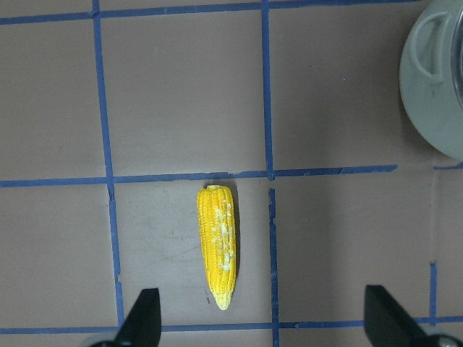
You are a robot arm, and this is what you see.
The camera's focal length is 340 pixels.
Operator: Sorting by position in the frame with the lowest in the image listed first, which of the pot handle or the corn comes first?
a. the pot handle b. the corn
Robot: b
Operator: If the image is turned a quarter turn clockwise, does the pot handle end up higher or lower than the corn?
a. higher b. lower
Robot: b
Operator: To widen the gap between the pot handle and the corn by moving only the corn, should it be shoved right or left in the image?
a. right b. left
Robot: b
